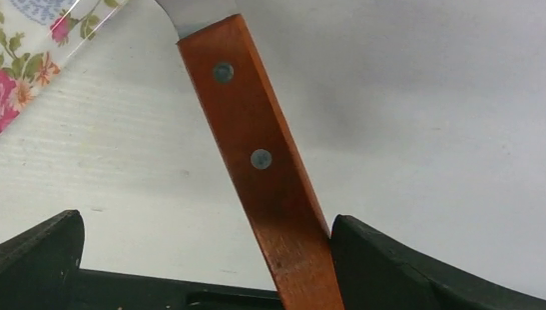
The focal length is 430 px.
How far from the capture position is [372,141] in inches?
8.98

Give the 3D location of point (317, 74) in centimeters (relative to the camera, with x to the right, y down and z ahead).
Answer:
(1.9, -3.6, 19.9)

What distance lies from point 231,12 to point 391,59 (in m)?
0.092

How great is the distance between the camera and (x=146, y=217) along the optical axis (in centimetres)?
24.1

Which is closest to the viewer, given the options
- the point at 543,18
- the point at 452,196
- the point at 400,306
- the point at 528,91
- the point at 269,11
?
the point at 400,306

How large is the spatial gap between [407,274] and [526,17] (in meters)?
0.154

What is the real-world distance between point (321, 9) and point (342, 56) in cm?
2.4

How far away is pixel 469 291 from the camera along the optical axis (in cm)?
8.4

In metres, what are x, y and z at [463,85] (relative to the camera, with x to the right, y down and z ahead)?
(0.087, -0.032, 0.215)

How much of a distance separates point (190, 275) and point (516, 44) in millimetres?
218

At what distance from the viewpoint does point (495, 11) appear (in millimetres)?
194

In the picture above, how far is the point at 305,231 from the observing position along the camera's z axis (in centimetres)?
14.5

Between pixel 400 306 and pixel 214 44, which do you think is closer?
pixel 400 306

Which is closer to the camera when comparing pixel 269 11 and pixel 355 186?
pixel 269 11

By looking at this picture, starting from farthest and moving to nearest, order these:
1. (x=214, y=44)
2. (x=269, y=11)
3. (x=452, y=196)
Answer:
(x=452, y=196) > (x=269, y=11) > (x=214, y=44)

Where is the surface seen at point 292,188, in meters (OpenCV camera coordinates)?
(0.006, 0.011, 0.142)

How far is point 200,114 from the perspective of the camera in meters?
0.203

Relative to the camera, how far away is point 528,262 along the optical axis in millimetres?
315

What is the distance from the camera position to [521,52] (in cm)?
20.8

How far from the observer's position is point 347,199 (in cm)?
25.3

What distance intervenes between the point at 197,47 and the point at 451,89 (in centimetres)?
13.4

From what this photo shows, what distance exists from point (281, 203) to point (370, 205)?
0.418 ft

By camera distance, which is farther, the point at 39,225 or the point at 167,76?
the point at 167,76
